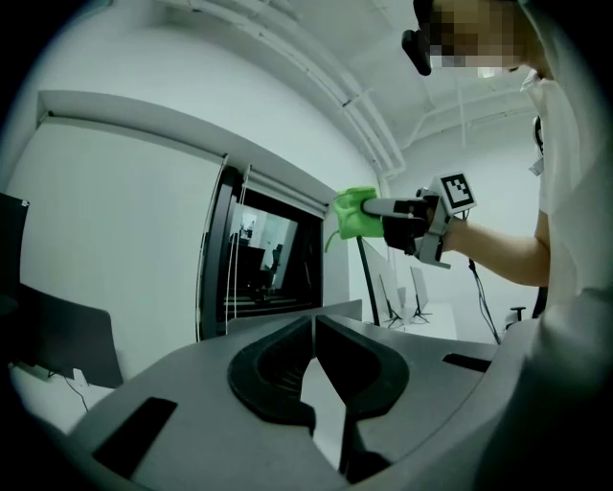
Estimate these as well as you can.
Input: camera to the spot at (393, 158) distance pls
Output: 193.7cm.
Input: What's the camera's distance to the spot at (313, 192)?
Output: 106.4cm.
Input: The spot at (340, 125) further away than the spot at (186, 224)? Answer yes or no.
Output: Yes.
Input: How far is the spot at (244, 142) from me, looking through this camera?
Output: 60.2cm.
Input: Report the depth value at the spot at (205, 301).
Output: 57.2cm.
